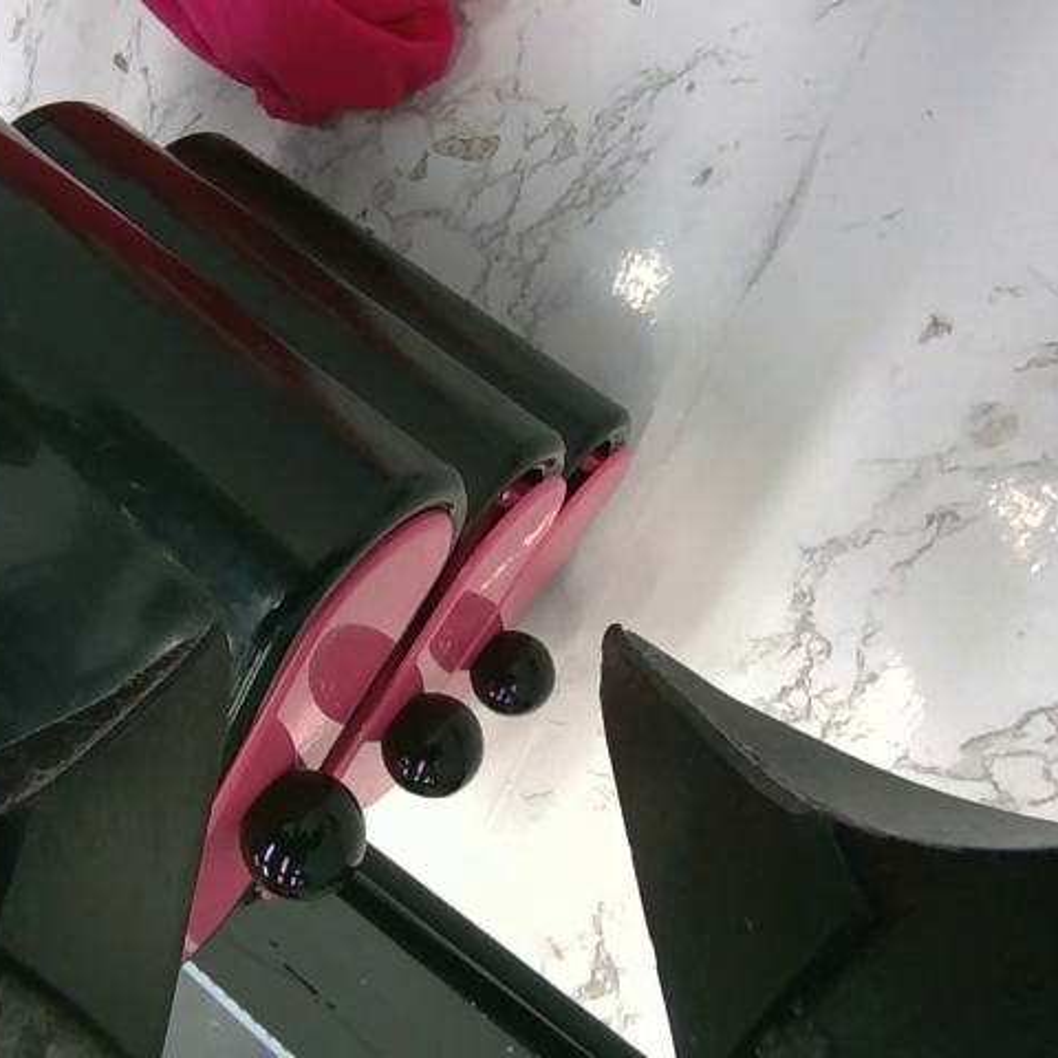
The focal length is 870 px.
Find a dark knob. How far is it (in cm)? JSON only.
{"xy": [303, 832], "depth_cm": 20.4}
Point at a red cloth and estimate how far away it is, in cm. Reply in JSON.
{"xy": [318, 56], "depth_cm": 28.0}
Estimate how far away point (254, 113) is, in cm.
35.3
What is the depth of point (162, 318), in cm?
18.2
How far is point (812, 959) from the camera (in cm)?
7.0
